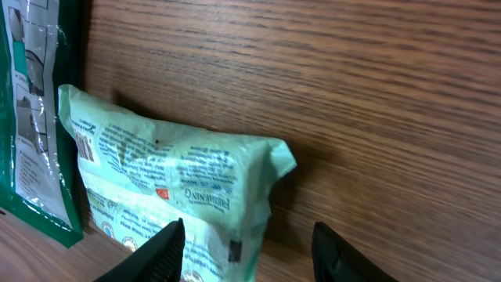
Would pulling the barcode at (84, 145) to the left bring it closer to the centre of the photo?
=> no
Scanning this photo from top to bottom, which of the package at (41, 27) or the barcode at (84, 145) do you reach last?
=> the barcode
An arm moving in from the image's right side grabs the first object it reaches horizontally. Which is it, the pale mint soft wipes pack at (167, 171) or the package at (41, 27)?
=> the pale mint soft wipes pack
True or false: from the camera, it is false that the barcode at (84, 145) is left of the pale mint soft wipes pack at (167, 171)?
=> false
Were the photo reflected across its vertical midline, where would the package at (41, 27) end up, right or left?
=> right
